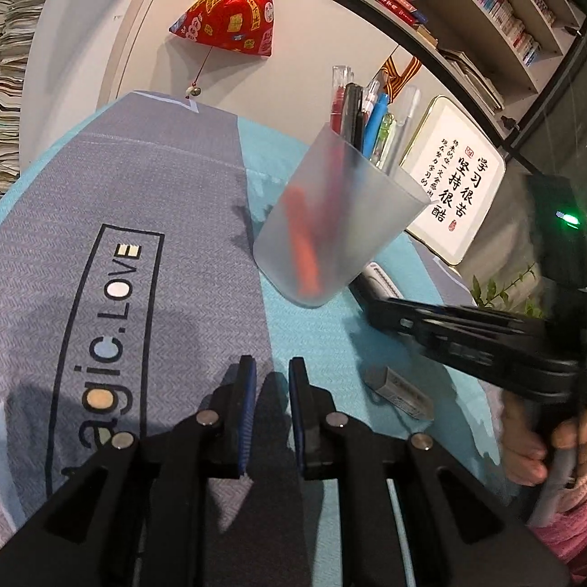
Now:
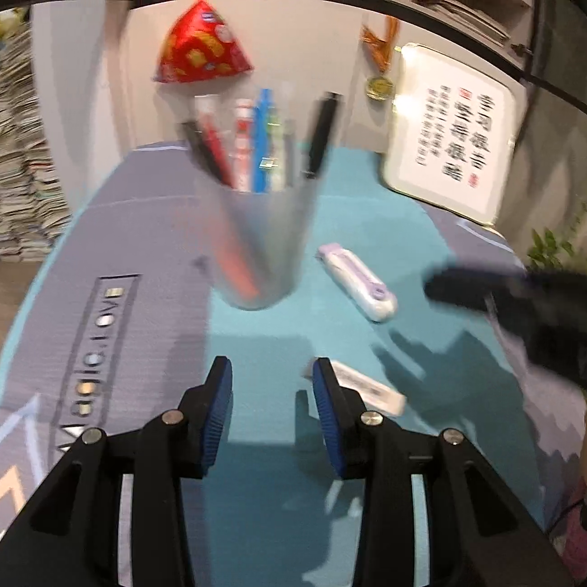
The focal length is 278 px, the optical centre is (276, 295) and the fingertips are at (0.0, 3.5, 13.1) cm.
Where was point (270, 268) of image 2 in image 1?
[345, 263]
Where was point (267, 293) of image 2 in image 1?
[327, 292]
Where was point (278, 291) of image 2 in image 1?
[333, 291]
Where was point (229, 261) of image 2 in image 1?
[305, 244]
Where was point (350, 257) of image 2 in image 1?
[379, 270]
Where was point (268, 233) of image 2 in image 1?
[369, 222]
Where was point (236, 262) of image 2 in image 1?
[311, 248]
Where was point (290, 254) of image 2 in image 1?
[371, 253]
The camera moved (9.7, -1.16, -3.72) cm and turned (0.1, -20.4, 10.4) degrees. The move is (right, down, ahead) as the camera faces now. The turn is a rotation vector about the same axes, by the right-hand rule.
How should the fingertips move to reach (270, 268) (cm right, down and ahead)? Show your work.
In image 1: (345, 263)
Lens distortion: small
With the camera's turn undone = (345, 263) rotated by (-0.1, 20.4, -10.4) degrees = (456, 234)
Parallax in x = 456 - 270 = 186 px
Pixels from centre = 456 - 276 = 180 px
Depth = (focal length * move right - pixels from centre * move ahead) / parallax = (278 * 9.7 - 180 * (-3.72)) / 186 = (2696.6 - (-669.6)) / 186 = 3366.2 / 186 = 18.1 cm
Right of the camera = (x - centre x) * depth / focal length = (270 - 276) * 18.1 / 278 = -0.4 cm
Down from the camera = (y - centre y) * depth / focal length = (268 - 295) * 18.1 / 278 = -1.8 cm
Offset = (right, down, depth) - fingertips = (-0.4, -1.8, 18.1) - (0.0, 3.5, 13.1) = (-0.4, -5.3, 5.0) cm
Between the fingers? no
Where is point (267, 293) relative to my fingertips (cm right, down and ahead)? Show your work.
In image 1: (327, 292)
Lens distortion: small
With the camera's turn undone = (327, 292) rotated by (-0.1, 20.4, -10.4) degrees = (439, 272)
Parallax in x = 439 - 267 = 172 px
Pixels from centre = 439 - 276 = 163 px
Depth = (focal length * move right - pixels from centre * move ahead) / parallax = (278 * 9.7 - 163 * (-3.72)) / 172 = (2696.6 - (-606.36)) / 172 = 3302.96 / 172 = 19.2 cm
Right of the camera = (x - centre x) * depth / focal length = (267 - 276) * 19.2 / 278 = -0.6 cm
Down from the camera = (y - centre y) * depth / focal length = (293 - 295) * 19.2 / 278 = -0.1 cm
Offset = (right, down, depth) - fingertips = (-0.6, -0.1, 19.2) - (0.0, 3.5, 13.1) = (-0.6, -3.6, 6.1) cm
Between the fingers? no
